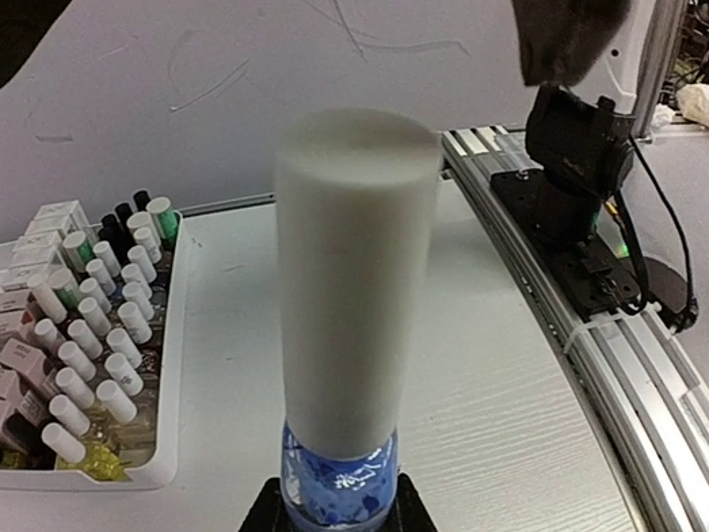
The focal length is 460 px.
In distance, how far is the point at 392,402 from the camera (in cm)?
5.6

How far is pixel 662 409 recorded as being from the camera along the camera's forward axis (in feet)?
0.934

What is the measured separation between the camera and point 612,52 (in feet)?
0.900

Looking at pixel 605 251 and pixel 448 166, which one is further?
pixel 448 166

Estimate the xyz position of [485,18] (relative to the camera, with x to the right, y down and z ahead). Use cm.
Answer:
(14.6, -26.9, 44.2)

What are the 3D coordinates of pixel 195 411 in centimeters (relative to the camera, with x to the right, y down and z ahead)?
(-11.6, 10.8, 31.6)

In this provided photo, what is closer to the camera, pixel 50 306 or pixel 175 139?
pixel 50 306

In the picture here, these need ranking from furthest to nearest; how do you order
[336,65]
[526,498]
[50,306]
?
1. [336,65]
2. [50,306]
3. [526,498]

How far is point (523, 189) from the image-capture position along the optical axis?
459mm

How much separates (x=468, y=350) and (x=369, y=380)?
317 mm

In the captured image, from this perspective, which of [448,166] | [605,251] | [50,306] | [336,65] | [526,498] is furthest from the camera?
[448,166]

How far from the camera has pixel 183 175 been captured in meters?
0.491

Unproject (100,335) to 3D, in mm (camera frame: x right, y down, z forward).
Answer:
(-193, 54, 314)

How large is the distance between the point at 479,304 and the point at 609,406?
0.457ft

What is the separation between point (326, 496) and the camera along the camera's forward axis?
0.207 feet

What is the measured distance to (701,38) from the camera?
6.959 ft

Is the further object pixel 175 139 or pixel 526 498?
pixel 175 139

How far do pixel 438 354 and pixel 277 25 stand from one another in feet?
1.113

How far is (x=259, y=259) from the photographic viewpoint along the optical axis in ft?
1.409

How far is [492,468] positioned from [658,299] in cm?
22.9

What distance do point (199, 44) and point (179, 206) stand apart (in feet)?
0.644

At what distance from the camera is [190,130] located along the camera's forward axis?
45.7 cm

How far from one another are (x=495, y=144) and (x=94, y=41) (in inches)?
18.36
